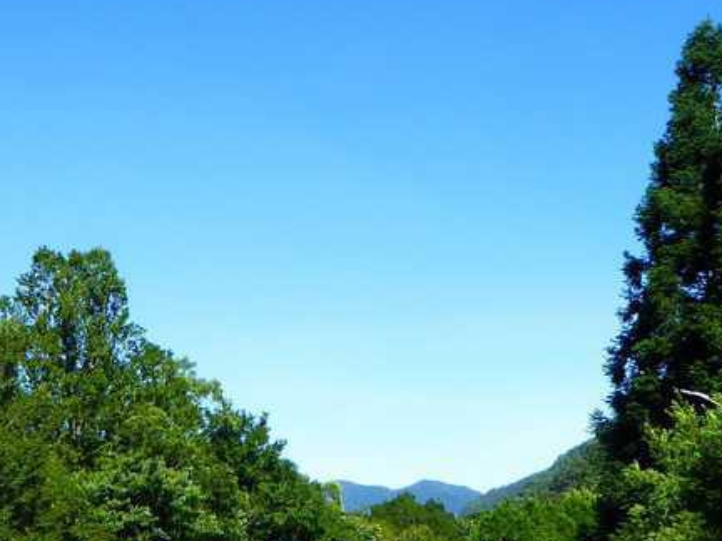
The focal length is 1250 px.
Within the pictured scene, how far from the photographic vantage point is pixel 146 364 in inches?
2809

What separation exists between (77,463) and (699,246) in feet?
107

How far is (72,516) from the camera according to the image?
5643 cm

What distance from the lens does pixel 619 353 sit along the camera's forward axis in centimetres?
6313

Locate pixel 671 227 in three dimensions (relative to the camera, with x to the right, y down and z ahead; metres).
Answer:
(14.59, -2.03, 58.14)

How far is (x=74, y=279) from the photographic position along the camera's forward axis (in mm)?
69451

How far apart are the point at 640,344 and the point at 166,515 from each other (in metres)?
24.8

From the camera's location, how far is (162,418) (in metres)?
66.6

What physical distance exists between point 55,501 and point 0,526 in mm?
4273

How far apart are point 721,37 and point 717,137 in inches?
260

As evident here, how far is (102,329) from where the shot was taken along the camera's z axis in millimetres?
70131

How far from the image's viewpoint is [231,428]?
261 ft

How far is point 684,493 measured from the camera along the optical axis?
39.9 metres

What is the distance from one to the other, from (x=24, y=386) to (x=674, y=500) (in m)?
35.8

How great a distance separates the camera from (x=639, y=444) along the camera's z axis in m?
59.4

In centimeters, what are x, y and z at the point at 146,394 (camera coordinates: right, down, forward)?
(-1169, 670, 6977)

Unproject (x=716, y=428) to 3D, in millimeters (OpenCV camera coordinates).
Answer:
(9873, 4343, 34746)
